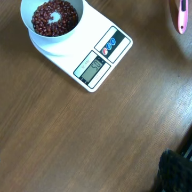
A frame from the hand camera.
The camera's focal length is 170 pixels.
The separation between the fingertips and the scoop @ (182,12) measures 45 cm.
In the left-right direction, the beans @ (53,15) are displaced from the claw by 6 cm to the left.
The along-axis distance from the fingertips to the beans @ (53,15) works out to 33 cm.
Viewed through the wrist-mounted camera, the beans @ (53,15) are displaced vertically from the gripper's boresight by 6 cm up.
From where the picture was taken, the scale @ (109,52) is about 38 cm away.
